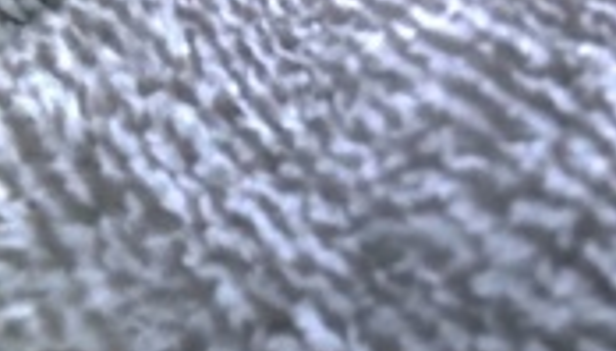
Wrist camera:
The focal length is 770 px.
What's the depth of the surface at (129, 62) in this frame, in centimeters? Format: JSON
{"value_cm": 6.0}
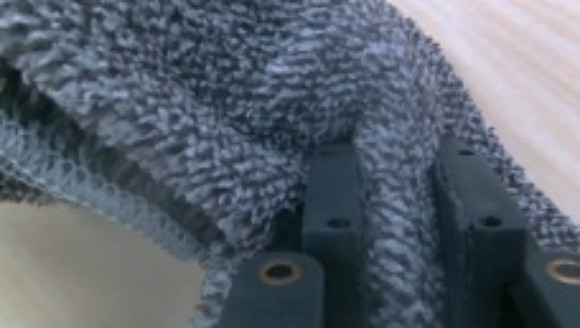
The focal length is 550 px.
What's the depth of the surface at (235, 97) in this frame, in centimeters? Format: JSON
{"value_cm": 9.0}
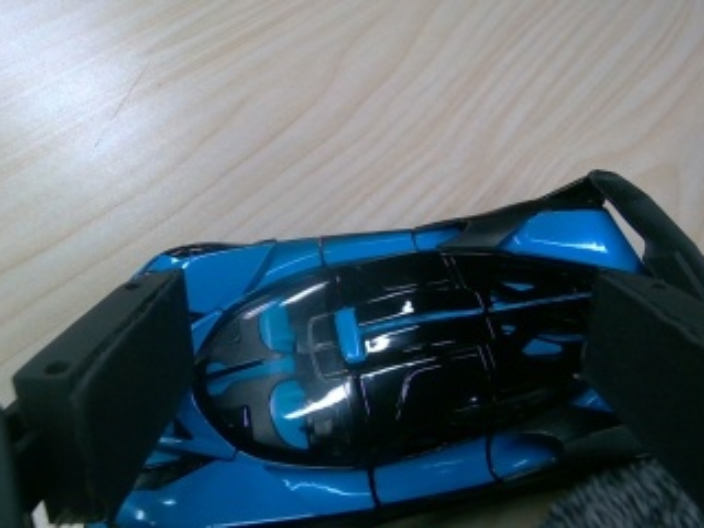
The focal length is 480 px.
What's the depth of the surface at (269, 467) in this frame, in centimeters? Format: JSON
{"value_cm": 9.0}
